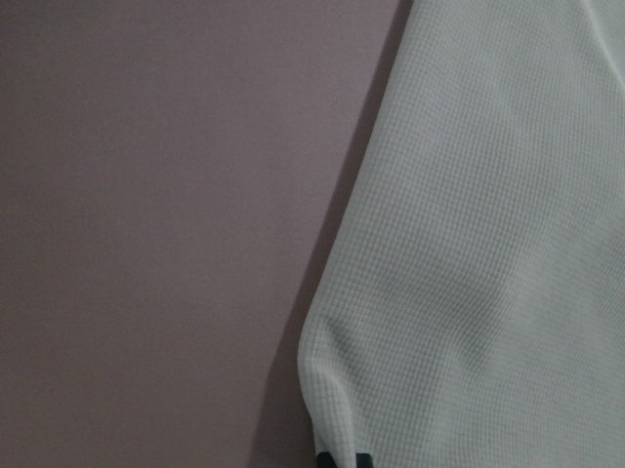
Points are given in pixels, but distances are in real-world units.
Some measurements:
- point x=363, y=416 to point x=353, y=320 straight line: 4 cm
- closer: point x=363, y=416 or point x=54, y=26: point x=54, y=26
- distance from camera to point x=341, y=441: 15 cm
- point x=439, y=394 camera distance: 18 cm
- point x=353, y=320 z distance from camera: 17 cm
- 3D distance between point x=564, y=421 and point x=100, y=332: 20 cm
